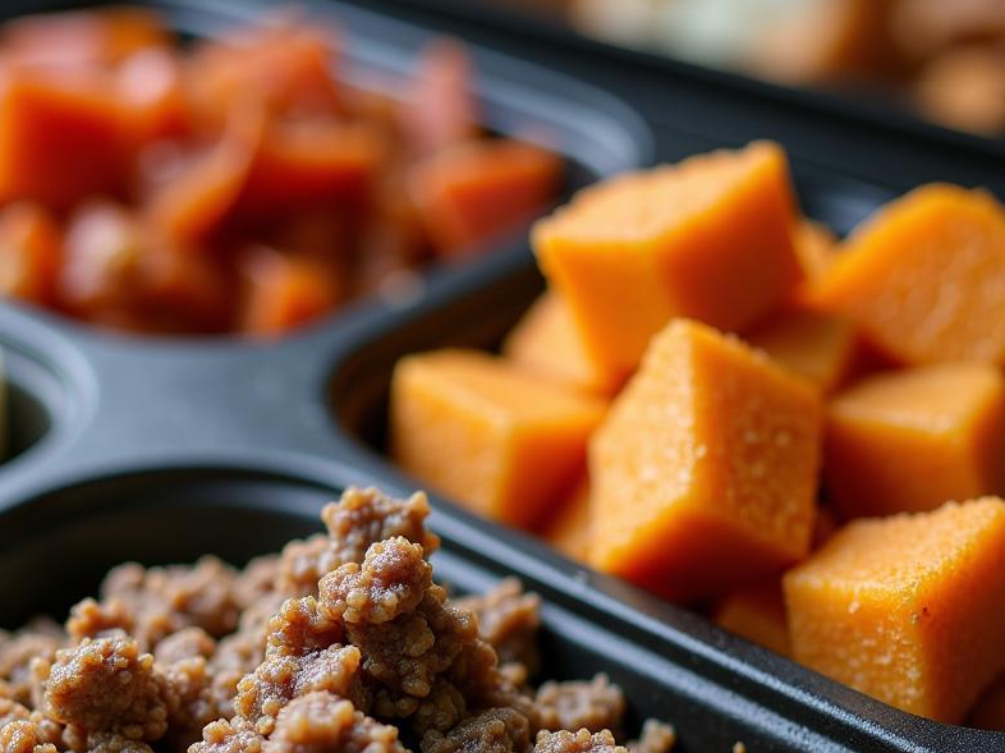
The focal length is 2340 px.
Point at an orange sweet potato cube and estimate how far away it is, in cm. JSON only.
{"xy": [703, 467], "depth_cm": 22.4}
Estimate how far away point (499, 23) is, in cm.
35.5
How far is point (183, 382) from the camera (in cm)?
26.8
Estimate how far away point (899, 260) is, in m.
0.252
